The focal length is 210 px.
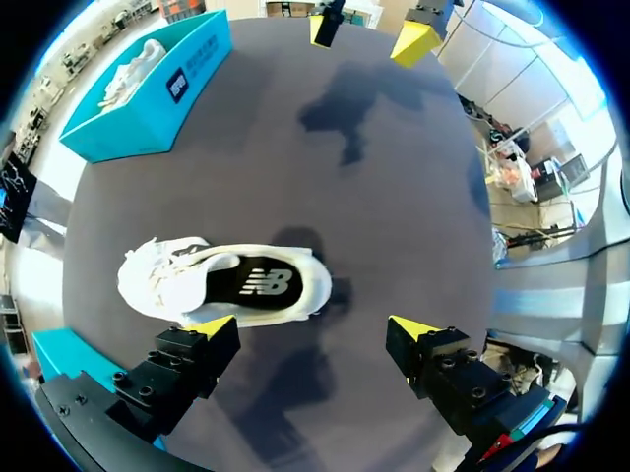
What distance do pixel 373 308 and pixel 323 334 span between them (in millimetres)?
78

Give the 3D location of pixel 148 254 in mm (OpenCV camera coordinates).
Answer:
(-195, 16, 188)

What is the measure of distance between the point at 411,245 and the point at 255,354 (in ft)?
0.905

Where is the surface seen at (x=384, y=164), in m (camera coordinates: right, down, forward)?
(0.115, -0.124, 0.310)

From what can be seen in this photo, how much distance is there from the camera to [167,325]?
0.769 feet

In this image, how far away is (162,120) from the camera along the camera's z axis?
22.8 cm

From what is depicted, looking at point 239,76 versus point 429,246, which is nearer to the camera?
point 429,246

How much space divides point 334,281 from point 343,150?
0.659 ft

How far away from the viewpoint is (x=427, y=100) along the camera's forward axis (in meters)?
0.360

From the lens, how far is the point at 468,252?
0.996ft

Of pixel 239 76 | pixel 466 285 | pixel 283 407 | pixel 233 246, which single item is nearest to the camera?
pixel 233 246

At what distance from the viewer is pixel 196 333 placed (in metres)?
0.067

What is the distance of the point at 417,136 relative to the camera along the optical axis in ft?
1.089

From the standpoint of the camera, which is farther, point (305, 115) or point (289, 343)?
point (305, 115)

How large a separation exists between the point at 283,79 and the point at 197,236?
34.5 centimetres

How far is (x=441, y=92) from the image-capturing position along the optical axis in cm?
37.9

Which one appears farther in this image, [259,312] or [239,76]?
[239,76]

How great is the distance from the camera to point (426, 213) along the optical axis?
305mm

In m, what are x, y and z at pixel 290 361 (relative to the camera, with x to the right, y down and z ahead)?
(-0.031, 0.164, 0.248)

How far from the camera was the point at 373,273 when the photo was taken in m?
0.279

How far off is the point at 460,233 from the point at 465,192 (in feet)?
0.302

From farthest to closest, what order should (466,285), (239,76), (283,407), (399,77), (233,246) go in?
(399,77) → (239,76) → (466,285) → (283,407) → (233,246)

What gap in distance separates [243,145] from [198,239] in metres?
0.161
